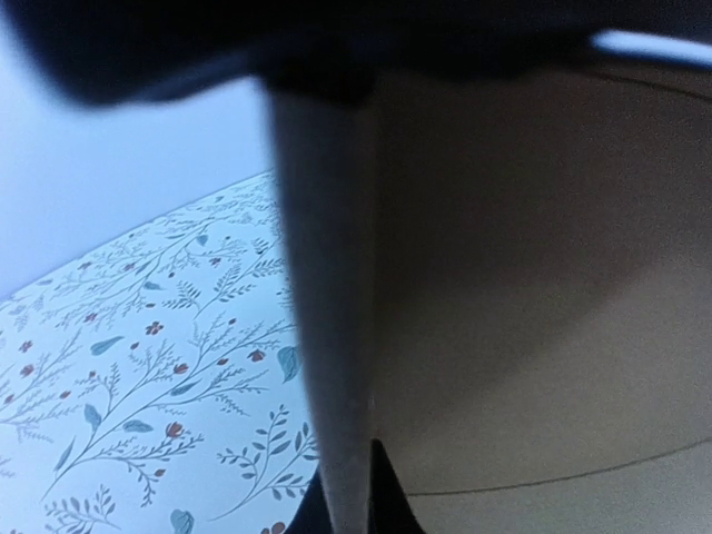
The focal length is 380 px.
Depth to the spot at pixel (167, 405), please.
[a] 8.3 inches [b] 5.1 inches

a

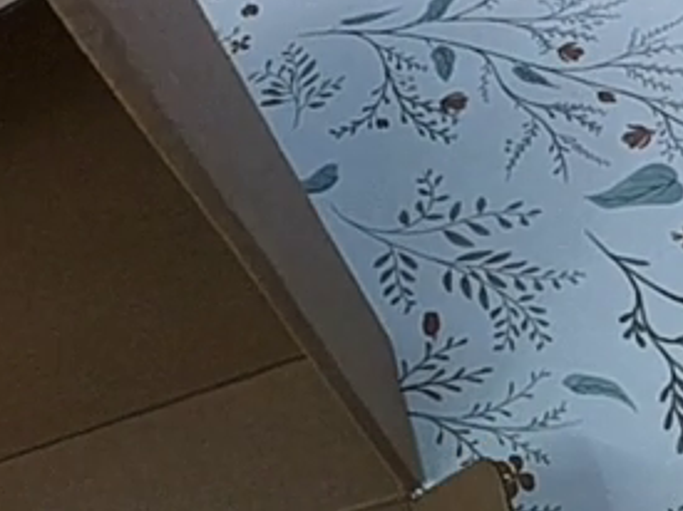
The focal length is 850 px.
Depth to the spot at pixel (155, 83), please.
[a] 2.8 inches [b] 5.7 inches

b

